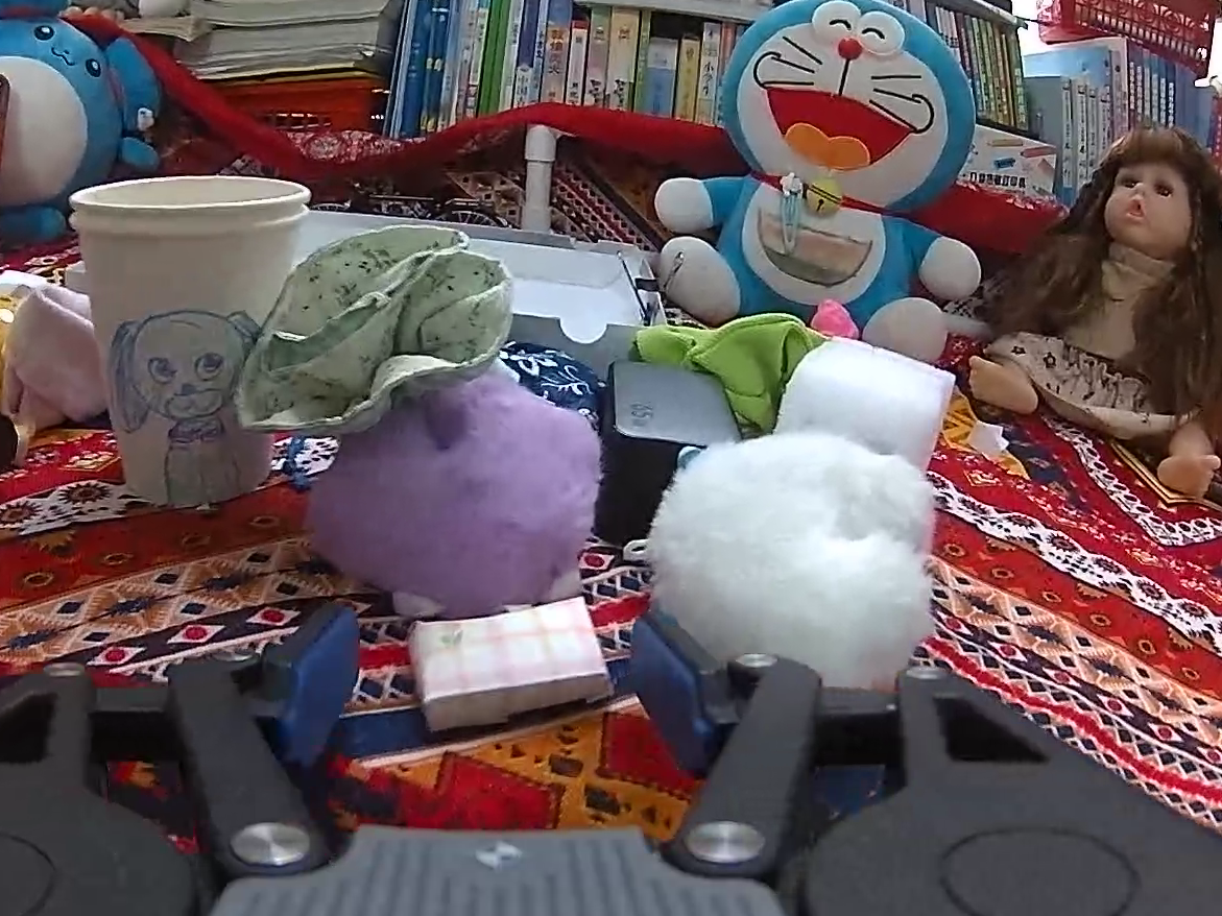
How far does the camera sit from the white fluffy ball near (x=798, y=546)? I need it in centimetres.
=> Around 17.0 cm.
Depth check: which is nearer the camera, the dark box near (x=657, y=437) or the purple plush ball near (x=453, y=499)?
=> The purple plush ball is in front.
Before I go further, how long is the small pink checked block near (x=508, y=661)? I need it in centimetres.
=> Estimated 4.2 cm.
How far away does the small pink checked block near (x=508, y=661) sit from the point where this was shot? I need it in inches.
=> I'd say 6.6 in.
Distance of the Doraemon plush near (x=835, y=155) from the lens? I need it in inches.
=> 16.9 in or so.
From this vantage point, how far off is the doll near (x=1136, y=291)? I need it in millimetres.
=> Close to 370 mm.
